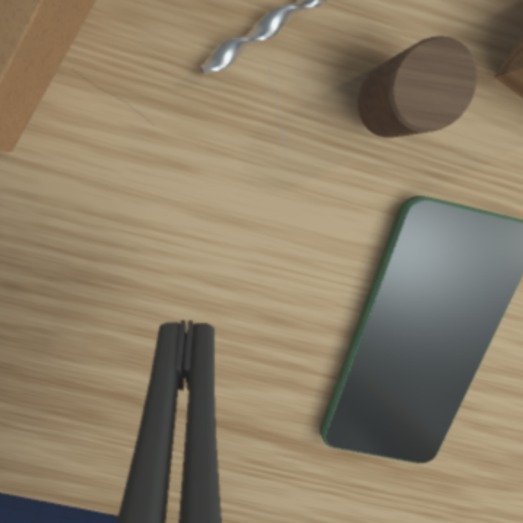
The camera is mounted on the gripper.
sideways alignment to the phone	Right 12.0 centimeters
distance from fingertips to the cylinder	12.5 centimeters
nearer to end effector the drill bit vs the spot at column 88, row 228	The spot at column 88, row 228
